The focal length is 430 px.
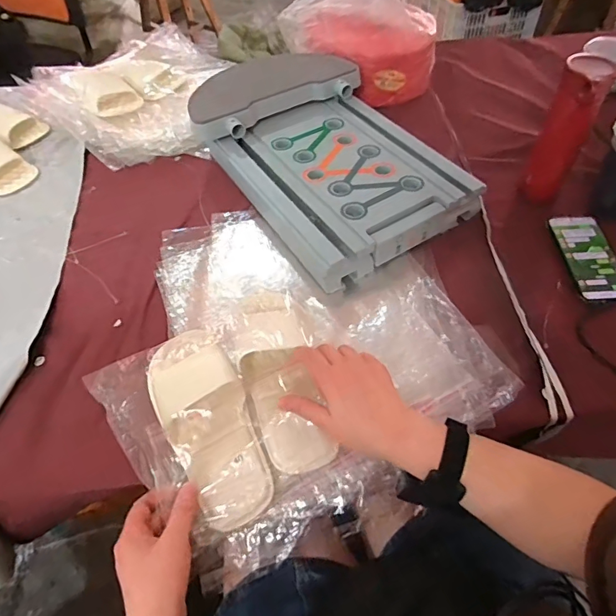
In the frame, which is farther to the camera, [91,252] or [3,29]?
[3,29]

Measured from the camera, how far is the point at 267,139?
764 mm

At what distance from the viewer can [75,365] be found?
60.1 centimetres

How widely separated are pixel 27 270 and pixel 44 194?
19.5 centimetres

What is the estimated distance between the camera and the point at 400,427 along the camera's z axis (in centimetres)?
42.4

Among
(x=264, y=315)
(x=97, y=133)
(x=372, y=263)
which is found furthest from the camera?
(x=97, y=133)

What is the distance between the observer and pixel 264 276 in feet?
2.106

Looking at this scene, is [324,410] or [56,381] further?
[56,381]

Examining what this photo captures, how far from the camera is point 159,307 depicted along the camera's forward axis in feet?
2.105

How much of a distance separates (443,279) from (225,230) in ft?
1.163

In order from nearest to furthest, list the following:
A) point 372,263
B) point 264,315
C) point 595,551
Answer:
point 595,551
point 264,315
point 372,263

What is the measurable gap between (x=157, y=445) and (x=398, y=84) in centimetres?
83.3

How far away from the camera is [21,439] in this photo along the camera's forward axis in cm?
54.9

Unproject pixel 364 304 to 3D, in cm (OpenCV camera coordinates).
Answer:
(7.9, -0.6, 59.8)

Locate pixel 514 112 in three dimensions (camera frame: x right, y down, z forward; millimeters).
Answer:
(456, -432, 906)

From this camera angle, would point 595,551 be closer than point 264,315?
Yes

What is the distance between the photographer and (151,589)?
393mm

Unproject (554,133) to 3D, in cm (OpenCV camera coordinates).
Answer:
(38.3, -27.1, 63.5)

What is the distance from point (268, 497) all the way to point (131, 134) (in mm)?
729

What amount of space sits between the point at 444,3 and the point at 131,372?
2706 millimetres

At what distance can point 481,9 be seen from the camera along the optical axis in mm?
2242

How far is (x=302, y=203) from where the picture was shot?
649mm

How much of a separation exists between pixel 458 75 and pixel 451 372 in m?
0.922
